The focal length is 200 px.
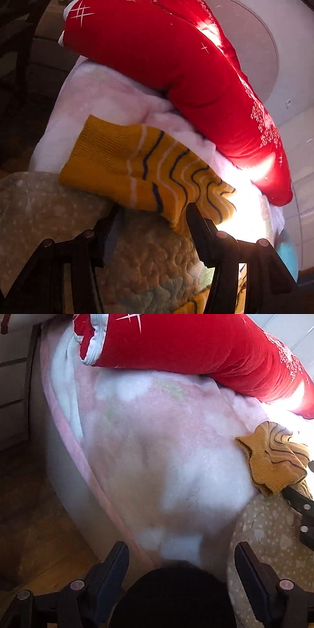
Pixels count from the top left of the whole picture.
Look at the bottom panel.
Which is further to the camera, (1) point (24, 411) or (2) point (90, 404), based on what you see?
(1) point (24, 411)

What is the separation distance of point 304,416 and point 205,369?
0.694 m

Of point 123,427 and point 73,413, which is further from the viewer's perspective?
point 73,413

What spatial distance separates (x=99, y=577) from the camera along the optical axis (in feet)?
0.255

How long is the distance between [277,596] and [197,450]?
0.492 feet

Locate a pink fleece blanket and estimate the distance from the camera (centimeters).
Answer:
(158,431), 20.2 centimeters

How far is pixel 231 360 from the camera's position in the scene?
23.8 cm

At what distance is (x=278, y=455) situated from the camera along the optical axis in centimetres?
19.8

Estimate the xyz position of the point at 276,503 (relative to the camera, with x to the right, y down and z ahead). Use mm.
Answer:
(127, 32, 183)

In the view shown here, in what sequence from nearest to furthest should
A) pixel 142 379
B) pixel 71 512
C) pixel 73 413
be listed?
1. pixel 142 379
2. pixel 73 413
3. pixel 71 512

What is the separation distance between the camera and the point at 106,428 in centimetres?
24.1

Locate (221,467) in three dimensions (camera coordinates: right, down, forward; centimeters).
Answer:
(6.2, -0.4, 18.5)

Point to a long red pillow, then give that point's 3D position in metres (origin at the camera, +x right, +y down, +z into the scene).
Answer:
(190,330), at (0.030, -0.153, 0.175)

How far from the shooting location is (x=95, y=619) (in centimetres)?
5.8

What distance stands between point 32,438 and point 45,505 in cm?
25.0

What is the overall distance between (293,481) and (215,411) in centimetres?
12.2

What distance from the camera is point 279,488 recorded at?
0.573 ft

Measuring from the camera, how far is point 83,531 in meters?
0.522

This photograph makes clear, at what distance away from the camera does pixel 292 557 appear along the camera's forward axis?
0.156 meters
